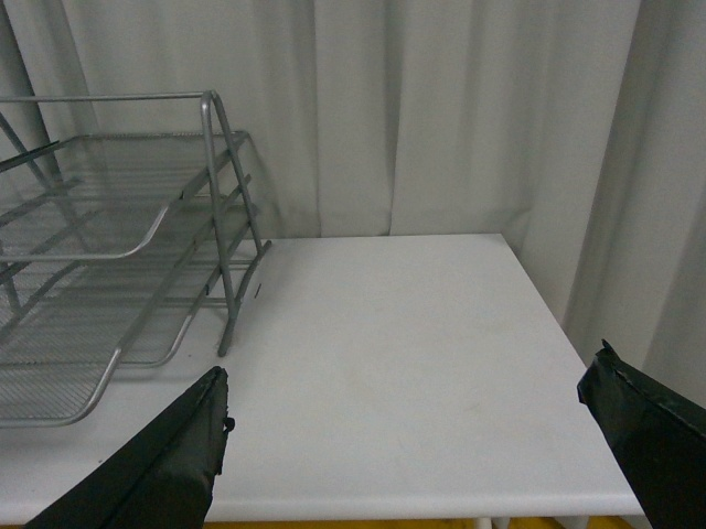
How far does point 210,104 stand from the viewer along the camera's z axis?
44.0 centimetres

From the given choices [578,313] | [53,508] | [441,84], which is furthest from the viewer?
[578,313]

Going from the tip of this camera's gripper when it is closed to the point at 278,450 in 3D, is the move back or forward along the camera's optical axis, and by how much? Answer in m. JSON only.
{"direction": "forward", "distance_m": 0.283}

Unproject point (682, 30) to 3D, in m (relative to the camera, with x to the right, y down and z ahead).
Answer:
(0.401, -0.292, 0.532)

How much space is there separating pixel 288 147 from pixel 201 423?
60.1 cm

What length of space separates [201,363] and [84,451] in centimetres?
13.2

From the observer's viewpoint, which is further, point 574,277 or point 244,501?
point 574,277

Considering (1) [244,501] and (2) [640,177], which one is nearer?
(1) [244,501]

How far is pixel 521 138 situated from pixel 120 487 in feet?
2.227

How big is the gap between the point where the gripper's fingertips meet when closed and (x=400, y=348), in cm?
40.4

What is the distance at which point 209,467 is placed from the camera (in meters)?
0.088

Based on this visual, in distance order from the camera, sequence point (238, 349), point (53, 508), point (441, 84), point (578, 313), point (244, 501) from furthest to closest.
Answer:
point (578, 313)
point (441, 84)
point (238, 349)
point (244, 501)
point (53, 508)

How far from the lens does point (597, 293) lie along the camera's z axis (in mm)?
742

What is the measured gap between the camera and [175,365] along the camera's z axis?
47.5 cm

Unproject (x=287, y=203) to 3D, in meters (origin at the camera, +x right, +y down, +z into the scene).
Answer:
(-0.104, -0.105, 0.694)

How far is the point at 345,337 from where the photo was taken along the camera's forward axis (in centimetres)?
51.4

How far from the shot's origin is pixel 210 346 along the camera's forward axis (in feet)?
1.645

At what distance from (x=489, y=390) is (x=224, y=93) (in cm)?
50.0

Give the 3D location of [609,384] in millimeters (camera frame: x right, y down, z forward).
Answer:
(53, 24, 91)

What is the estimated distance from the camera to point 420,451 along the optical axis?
380mm

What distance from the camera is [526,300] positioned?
0.575 meters

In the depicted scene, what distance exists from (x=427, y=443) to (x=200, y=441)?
338 mm

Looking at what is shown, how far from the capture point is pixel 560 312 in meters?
0.735

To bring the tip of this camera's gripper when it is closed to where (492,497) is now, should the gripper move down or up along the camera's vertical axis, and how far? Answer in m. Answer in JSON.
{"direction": "down", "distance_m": 0.157}

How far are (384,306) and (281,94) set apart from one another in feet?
1.054

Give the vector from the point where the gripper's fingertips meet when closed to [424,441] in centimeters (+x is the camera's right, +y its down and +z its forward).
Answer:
(5.5, 13.0, 28.8)
